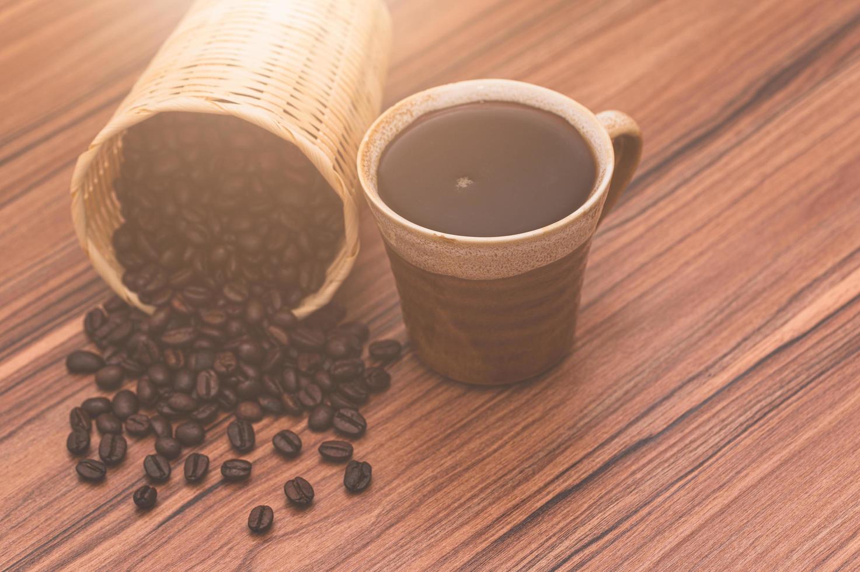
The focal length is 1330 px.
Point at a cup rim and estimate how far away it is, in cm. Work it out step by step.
Position in the image: (477, 89)
Edge pixels: (358, 153), (612, 153)
Apparent span = 612 − 358 = 254 px
Physical span ≈ 8.2 cm
Depth = focal length × physical span / apparent span = 1330 × 8.2 / 254 = 42.9 cm
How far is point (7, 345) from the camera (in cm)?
48.7
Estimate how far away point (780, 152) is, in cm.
52.4
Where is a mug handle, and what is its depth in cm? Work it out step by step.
Position in the image: (623, 153)
Edge pixels: (602, 221), (623, 112)
Apparent span = √((623 − 602)² + (221 − 112)²) = 111 px
Physical span ≈ 3.7 cm
Depth = focal length × physical span / apparent span = 1330 × 3.7 / 111 = 44.3 cm
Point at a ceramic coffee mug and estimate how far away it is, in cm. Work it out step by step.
Position in the image: (497, 272)
Edge pixels: (463, 381), (538, 87)
Apparent span = √((538 − 463)² + (381 − 87)²) = 303 px
Physical span ≈ 9.9 cm
Depth = focal length × physical span / apparent span = 1330 × 9.9 / 303 = 43.5 cm
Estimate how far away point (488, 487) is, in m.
0.436
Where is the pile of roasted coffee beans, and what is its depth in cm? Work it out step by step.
Position in the image: (221, 310)
Edge pixels: (214, 117), (252, 530)
Apparent span = √((252 − 214)² + (530 − 117)²) = 415 px
Physical span ≈ 14.8 cm
Depth = focal length × physical span / apparent span = 1330 × 14.8 / 415 = 47.4 cm
